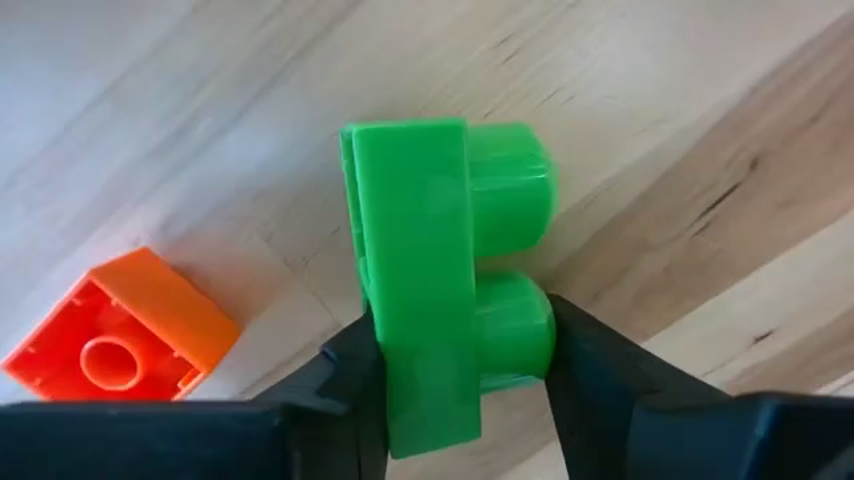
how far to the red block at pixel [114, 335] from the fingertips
0.080 metres
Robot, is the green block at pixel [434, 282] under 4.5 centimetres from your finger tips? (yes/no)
yes
